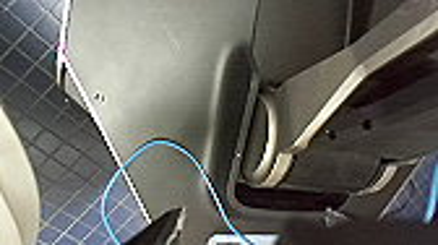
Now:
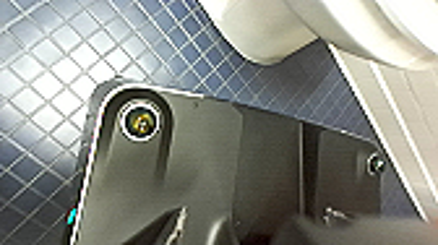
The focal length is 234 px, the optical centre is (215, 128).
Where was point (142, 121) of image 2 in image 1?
out of view
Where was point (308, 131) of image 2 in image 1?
out of view
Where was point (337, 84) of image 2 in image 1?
out of view
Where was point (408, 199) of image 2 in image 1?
out of view
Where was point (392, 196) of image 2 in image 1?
out of view
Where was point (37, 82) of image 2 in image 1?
out of view
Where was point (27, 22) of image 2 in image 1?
out of view
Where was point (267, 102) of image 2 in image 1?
out of view
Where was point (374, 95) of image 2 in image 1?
out of view
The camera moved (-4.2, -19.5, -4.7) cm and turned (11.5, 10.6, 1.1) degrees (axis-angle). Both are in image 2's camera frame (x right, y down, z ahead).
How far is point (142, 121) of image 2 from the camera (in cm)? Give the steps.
Same point in image 1: out of view, so can't triangulate
Depth by eye ≈ 31.7 cm
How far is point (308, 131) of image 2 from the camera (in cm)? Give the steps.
Same point in image 1: out of view, so can't triangulate
Depth by eye ≈ 51.6 cm
